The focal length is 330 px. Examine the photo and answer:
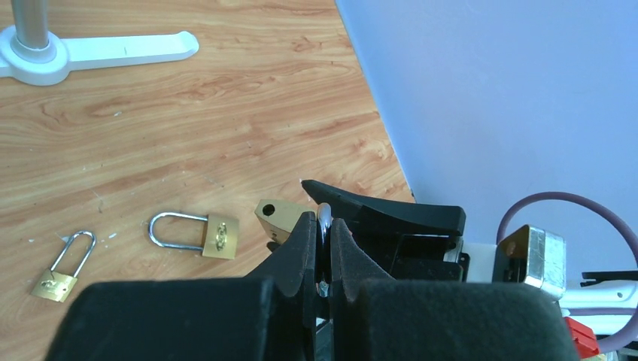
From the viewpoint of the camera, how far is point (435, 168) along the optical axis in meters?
0.795

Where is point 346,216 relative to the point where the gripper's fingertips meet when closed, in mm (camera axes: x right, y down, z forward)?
(18, 8, 108)

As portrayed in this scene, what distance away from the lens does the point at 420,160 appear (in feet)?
2.670

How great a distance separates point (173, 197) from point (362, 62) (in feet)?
1.987

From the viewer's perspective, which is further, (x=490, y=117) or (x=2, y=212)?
(x=490, y=117)

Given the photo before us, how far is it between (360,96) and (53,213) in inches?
22.86

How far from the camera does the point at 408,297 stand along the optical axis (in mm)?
33

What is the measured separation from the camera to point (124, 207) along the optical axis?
1.272ft

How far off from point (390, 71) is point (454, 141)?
23.3cm

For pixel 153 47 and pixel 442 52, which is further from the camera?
pixel 442 52

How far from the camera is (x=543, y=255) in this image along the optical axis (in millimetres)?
190

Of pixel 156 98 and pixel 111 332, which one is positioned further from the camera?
pixel 156 98

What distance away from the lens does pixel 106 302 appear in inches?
1.29

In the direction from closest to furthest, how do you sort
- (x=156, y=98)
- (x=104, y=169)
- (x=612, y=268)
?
(x=104, y=169), (x=156, y=98), (x=612, y=268)

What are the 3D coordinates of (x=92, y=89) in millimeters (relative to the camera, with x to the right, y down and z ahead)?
(-284, -116, 393)

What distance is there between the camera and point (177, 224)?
42.3cm

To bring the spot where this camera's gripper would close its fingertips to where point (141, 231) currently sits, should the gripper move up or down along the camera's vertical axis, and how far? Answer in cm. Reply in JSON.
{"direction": "down", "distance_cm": 3.9}

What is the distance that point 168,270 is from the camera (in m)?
0.405

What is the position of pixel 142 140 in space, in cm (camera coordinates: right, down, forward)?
(-23.6, -5.6, 41.7)

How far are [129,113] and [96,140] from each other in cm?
5.3

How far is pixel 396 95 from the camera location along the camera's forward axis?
805mm

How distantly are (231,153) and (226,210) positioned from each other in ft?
0.287

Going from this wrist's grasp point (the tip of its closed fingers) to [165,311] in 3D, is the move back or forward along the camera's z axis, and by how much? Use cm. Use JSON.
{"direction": "back", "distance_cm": 11.7}

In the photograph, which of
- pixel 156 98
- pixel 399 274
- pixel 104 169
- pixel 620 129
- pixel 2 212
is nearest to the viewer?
pixel 399 274

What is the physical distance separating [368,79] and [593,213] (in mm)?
563

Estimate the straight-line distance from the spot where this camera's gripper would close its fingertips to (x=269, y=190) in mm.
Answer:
385

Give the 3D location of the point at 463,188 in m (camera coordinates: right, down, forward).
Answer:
(0.327, 0.011, 0.761)
